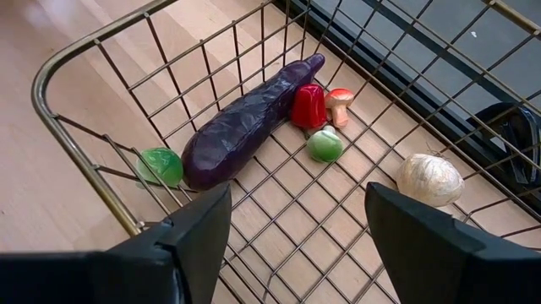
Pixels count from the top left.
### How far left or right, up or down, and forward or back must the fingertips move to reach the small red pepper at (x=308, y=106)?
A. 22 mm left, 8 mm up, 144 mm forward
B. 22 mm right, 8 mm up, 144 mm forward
B

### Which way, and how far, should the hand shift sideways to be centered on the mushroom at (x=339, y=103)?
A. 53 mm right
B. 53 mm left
A

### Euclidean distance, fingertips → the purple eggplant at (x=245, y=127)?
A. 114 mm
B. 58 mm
A

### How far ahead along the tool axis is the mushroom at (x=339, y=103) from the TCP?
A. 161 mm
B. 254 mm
A

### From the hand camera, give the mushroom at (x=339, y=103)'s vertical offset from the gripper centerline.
8 mm up.

